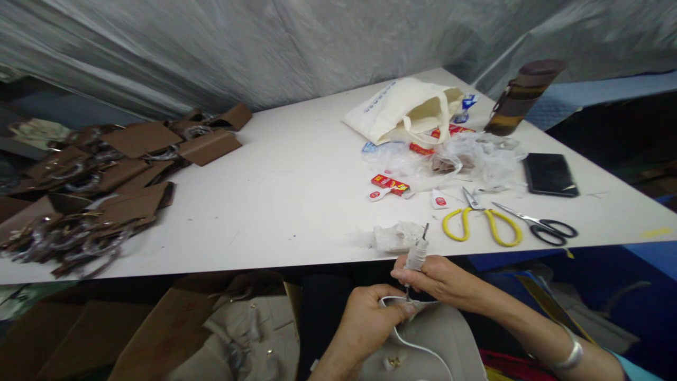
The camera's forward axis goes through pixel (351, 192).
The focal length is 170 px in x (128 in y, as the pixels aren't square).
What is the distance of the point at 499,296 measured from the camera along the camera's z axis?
0.667 ft

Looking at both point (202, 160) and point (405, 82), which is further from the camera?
point (202, 160)

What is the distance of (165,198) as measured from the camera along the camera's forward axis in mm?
654

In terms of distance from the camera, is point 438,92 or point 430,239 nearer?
point 430,239

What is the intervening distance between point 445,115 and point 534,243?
49.7 cm

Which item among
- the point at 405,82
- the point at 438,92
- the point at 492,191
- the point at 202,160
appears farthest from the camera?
the point at 202,160

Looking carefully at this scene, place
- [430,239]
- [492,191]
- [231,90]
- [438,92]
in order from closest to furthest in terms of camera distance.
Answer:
[430,239]
[492,191]
[438,92]
[231,90]

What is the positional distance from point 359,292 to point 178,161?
3.664 feet

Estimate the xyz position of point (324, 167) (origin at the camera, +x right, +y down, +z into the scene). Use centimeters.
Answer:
(-9.6, -12.0, 59.5)

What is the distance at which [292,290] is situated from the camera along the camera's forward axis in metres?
0.498

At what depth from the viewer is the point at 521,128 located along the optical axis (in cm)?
50.8

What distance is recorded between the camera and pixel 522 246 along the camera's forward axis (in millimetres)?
314

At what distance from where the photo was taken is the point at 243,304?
763mm

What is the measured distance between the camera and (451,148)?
430mm

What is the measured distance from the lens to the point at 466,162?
0.430m

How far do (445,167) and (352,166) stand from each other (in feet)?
0.884

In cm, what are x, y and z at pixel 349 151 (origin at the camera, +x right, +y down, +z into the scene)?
(-0.6, -19.9, 61.7)

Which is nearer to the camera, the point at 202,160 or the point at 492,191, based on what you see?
the point at 492,191

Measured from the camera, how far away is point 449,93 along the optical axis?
57.1 cm

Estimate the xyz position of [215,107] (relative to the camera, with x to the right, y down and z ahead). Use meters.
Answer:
(-0.937, -0.783, 1.158)

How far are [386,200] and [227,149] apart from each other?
33.94 inches

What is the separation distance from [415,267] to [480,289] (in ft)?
0.254

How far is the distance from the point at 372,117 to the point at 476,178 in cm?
44.8
